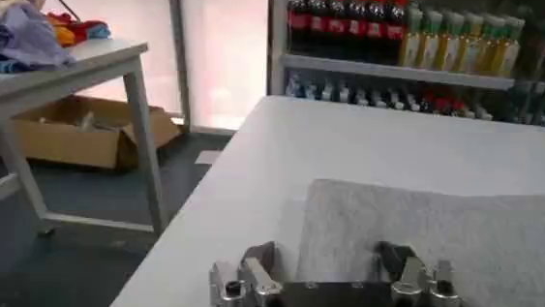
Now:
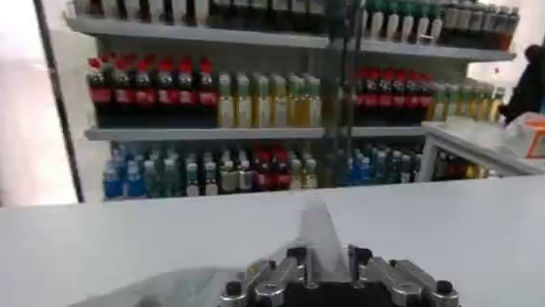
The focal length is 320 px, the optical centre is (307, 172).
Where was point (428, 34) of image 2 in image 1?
out of view
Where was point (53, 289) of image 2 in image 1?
[381, 165]
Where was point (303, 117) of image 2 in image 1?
[492, 64]
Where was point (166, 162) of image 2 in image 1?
[341, 95]
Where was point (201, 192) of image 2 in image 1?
hidden
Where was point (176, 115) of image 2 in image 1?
[362, 49]
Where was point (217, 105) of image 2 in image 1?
[403, 41]
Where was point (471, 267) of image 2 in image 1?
out of view
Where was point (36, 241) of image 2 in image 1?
[334, 127]
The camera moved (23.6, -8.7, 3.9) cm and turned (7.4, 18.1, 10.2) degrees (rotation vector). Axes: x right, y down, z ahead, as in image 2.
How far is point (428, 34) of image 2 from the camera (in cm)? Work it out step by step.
Match in image 1: out of view, so can't triangulate
Estimated depth ≈ 141.9 cm
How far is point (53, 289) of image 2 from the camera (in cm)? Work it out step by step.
Match in image 1: (381, 165)
Lens distortion: small
Without the rotation = (381, 165) rotated by (-7.4, -18.1, -10.2) degrees = (280, 202)
Parallax in x = 280 - 53 = 227 px
Pixels from centre = 280 - 307 = -27 px
Depth = (focal length * move right - pixels from centre * move ahead) / parallax = (320 * 23.6 - (-27) * 3.9) / 227 = (7552 - (-105.3)) / 227 = 7657.3 / 227 = 33.7 cm
